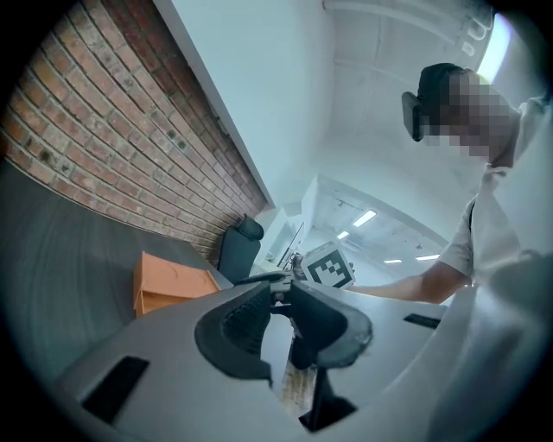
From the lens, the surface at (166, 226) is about 56.9 centimetres away.
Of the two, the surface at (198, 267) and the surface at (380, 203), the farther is the surface at (380, 203).
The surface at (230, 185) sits 87.0 centimetres from the camera.
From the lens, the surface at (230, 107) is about 44.8 centimetres away.
